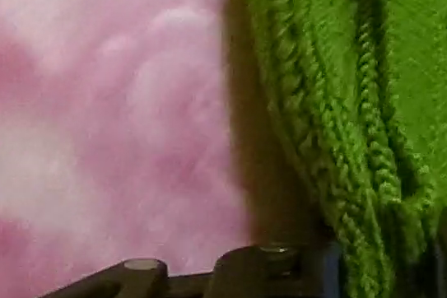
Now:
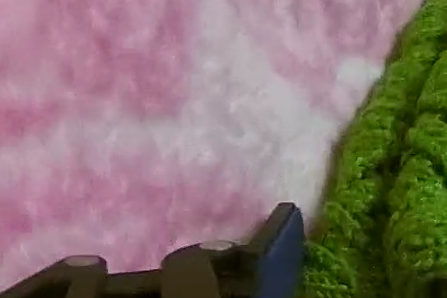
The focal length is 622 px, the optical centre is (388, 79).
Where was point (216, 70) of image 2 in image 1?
out of view
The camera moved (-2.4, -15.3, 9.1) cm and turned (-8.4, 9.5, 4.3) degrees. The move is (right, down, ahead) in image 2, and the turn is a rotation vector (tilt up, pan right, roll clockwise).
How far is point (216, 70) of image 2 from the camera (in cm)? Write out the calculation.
Match in image 1: out of view, so can't triangulate
Depth by eye ~ 16.9 cm
